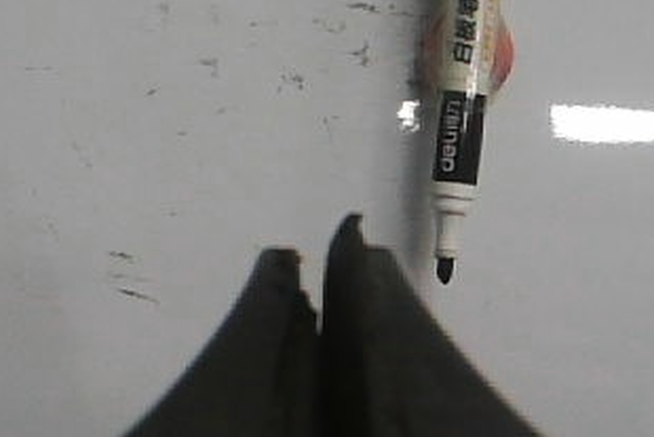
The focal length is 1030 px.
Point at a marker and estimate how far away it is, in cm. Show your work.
Location: (467, 47)
Endpoints: (428, 60), (510, 63)
Span in the image = sqrt((510 - 428)**2 + (63 - 60)**2) = 82 px
Real span ~ 2.6 cm
Depth = focal length * real span / span in the image = 1030 * 2.6 / 82 = 32.7 cm
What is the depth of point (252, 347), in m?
0.100
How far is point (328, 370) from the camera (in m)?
0.115
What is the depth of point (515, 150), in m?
0.344
